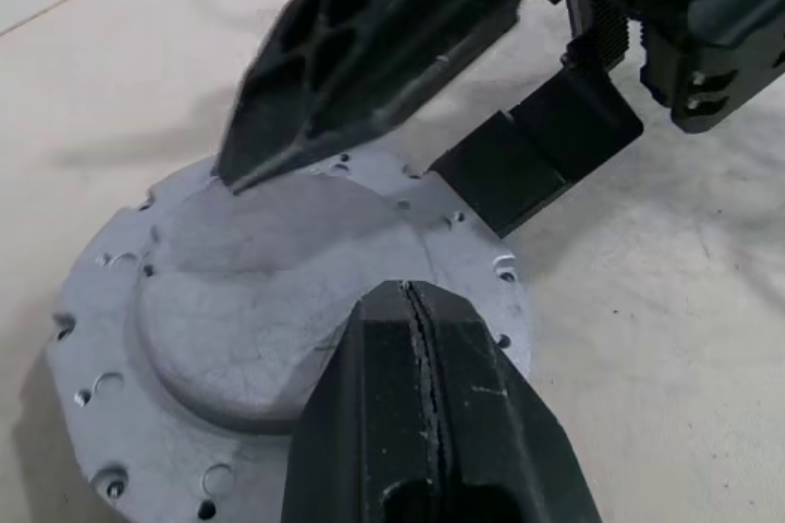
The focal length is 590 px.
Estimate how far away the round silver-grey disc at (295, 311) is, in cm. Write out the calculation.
Physical size: about 8.6 cm
Edges: (81, 463), (457, 197)
Size in the image = sqrt((457 - 81)^2 + (463 - 197)^2) = 461 px
Distance from the camera = focal length * physical size / size in the image = 590 * 8.6 / 461 = 11.0 cm
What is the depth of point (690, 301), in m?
0.139
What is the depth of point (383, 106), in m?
0.083
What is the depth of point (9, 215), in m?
0.161
